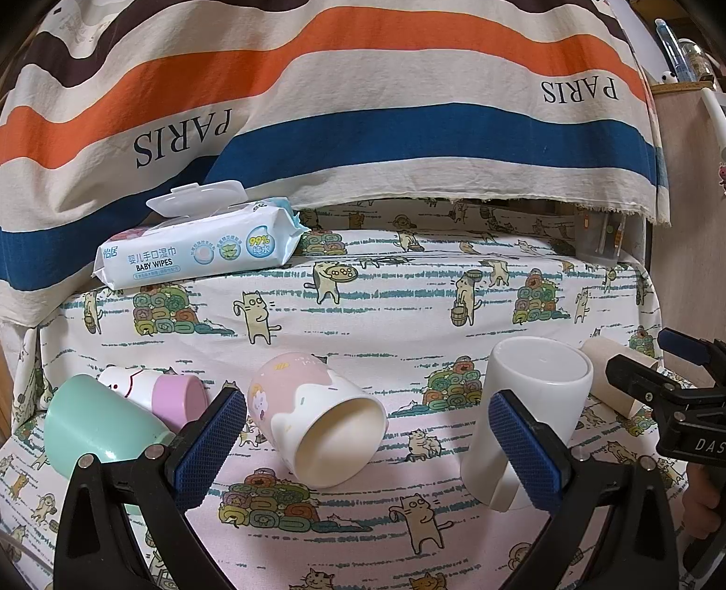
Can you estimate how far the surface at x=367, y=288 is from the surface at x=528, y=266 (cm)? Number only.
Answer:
18.0
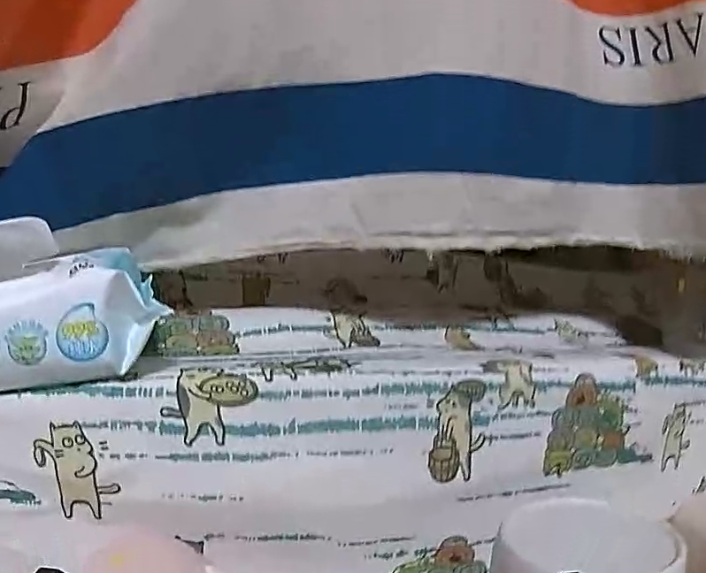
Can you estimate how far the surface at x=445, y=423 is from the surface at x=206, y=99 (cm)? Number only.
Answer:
23.0
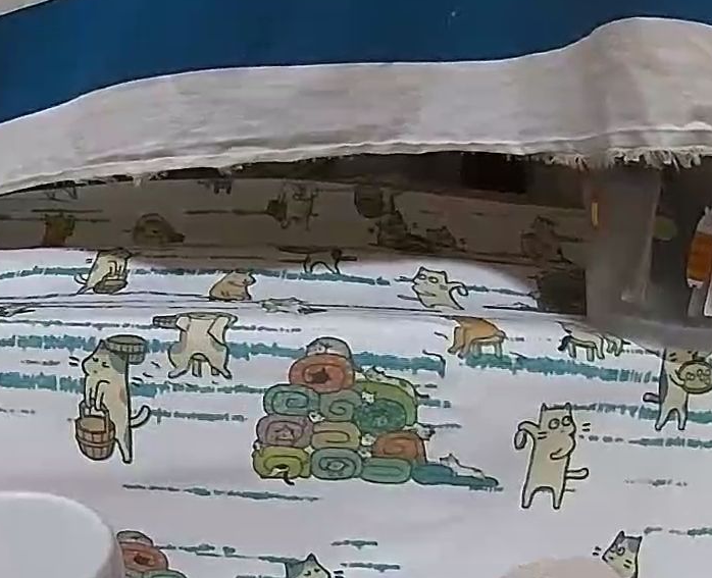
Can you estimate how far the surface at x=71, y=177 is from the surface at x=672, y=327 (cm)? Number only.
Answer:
30.3
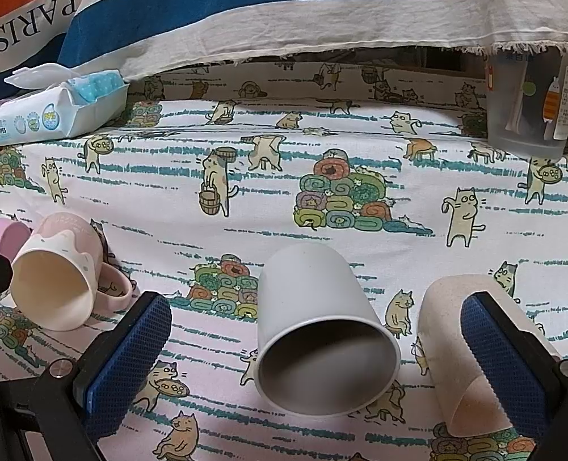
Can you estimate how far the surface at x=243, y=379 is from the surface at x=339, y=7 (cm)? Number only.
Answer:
29.6
